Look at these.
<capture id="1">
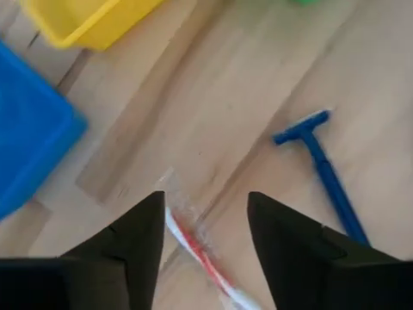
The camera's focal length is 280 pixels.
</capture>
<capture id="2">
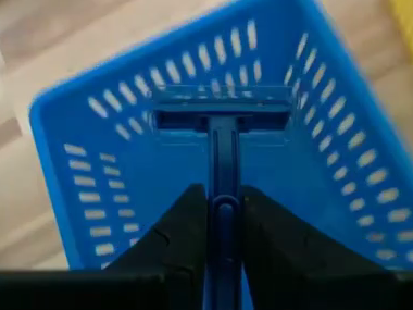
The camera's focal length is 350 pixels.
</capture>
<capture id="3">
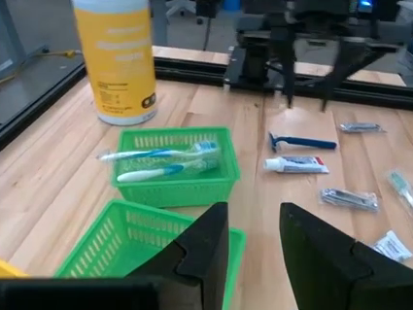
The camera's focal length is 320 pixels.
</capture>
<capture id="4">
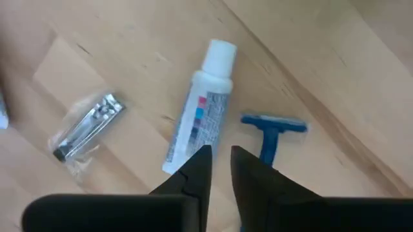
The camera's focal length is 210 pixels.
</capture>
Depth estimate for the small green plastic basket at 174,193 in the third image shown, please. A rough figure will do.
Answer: 39cm
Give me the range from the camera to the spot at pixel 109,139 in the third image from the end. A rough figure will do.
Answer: 16cm
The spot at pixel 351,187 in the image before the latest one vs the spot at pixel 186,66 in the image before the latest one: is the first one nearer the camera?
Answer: Yep
